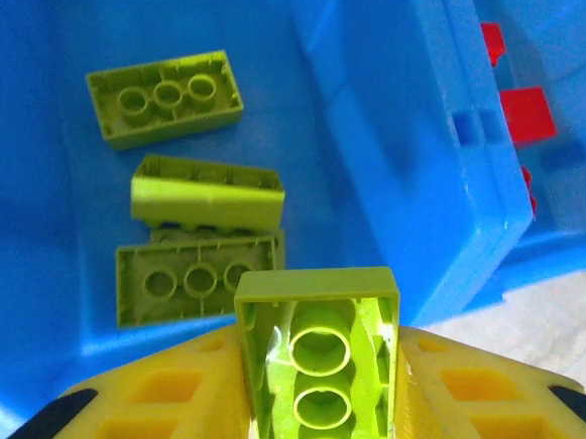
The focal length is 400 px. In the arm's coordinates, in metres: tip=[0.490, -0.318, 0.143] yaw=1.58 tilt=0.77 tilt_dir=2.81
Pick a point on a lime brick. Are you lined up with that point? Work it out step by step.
Lime brick: pixel (318, 319)
Spot straight below the gripper: (320, 348)
Gap right in the picture ≈ -0.005 m
Gap up in the picture ≈ 0.007 m
Picture right, in the arm's axes = (cos(yaw), sin(yaw)) = (cos(1.58), sin(1.58)) = (-0.009, 1.000)
Picture up, in the arm's axes = (-sin(yaw), cos(yaw)) = (-1.000, -0.009)
Move = gap right × picture right + gap up × picture up = -0.005 × (-0.009, 1.000) + 0.007 × (-1.000, -0.009) = (-0.007, -0.005) m
Target = tip + move = (0.490, -0.318) + (-0.007, -0.005) = (0.483, -0.323) m
Distance to move = √((-0.007)² + (-0.005)²) = 0.009 m
Lined up (within 0.02 m)? 0.009 < 0.02, so yes
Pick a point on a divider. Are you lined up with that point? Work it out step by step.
Divider: pixel (444, 157)
Spot straight below the gripper: (320, 348)
Gap right in the picture ≈ 0.044 m
Gap up in the picture ≈ 0.055 m
Picture right, in the arm's axes = (cos(yaw), sin(yaw)) = (cos(1.58), sin(1.58)) = (-0.009, 1.000)
Picture up, in the arm's axes = (-sin(yaw), cos(yaw)) = (-1.000, -0.009)
Move = gap right × picture right + gap up × picture up = 0.044 × (-0.009, 1.000) + 0.055 × (-1.000, -0.009) = (-0.055, 0.044) m
Target = tip + move = (0.490, -0.318) + (-0.055, 0.044) = (0.435, -0.274) m
Distance to move = √((-0.055)² + 0.044²) = 0.070 m
Lined up (within 0.02 m)? 0.070 ≥ 0.02, so no
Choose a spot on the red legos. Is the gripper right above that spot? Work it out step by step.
Red legos: pixel (524, 116)
Spot straight below the gripper: (320, 348)
Gap right in the picture ≈ 0.152 m
Gap up in the picture ≈ 0.117 m
Picture right, in the arm's axes = (cos(yaw), sin(yaw)) = (cos(1.58), sin(1.58)) = (-0.009, 1.000)
Picture up, in the arm's axes = (-sin(yaw), cos(yaw)) = (-1.000, -0.009)
Move = gap right × picture right + gap up × picture up = 0.152 × (-0.009, 1.000) + 0.117 × (-1.000, -0.009) = (-0.118, 0.151) m
Target = tip + move = (0.490, -0.318) + (-0.118, 0.151) = (0.372, -0.167) m
Distance to move = √((-0.118)² + 0.151²) = 0.192 m
Lined up (within 0.02 m)? 0.192 ≥ 0.02, so no
